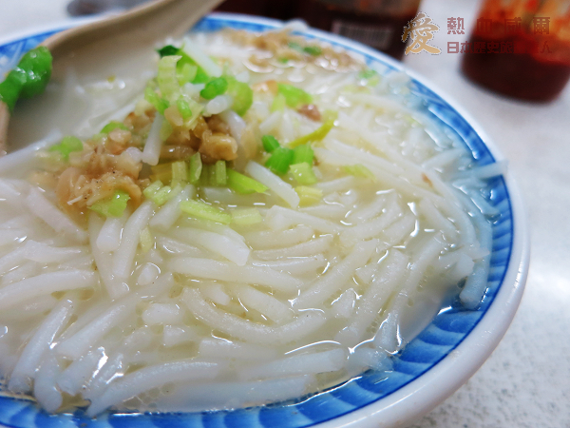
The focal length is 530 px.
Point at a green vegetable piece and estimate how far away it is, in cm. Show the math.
Pixel: (35, 70)
Edge pixels: (29, 97), (41, 46)
Span in the image = sqrt((41 - 29)^2 + (97 - 46)^2) = 52 px
True span ≈ 1.8 cm
Distance from the camera = focal length * true span / span in the image = 530 * 1.8 / 52 = 18.3 cm
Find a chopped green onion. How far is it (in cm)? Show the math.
Pixel: (205, 211)
Edge pixels: (180, 204), (231, 220)
Span in the image = sqrt((231 - 180)^2 + (220 - 204)^2) = 53 px
True span ≈ 1.5 cm
Distance from the camera = focal length * true span / span in the image = 530 * 1.5 / 53 = 15.0 cm
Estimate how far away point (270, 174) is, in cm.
16.2
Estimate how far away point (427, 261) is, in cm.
15.2
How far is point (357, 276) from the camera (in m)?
0.147
